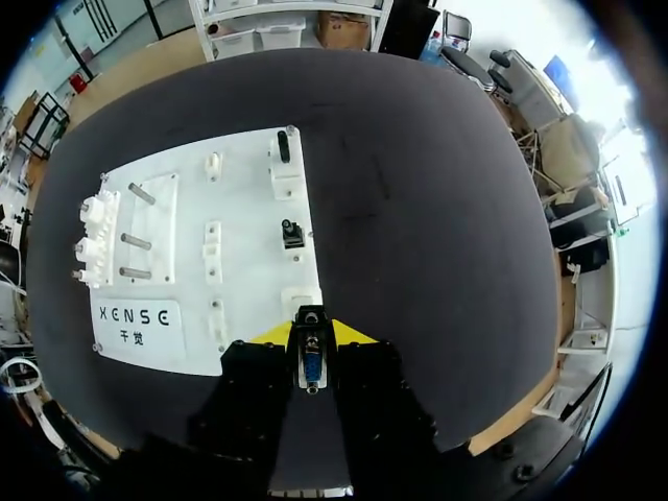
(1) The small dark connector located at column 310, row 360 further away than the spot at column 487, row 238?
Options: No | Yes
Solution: No
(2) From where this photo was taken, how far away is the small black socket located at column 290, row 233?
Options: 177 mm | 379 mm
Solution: 177 mm
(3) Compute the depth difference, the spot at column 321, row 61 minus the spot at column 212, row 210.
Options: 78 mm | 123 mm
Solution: 78 mm
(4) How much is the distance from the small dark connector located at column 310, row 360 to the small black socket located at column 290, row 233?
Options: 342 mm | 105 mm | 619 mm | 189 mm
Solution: 105 mm
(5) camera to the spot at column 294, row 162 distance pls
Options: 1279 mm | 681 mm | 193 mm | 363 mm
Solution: 193 mm
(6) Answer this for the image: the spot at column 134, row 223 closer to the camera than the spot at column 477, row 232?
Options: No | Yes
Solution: Yes
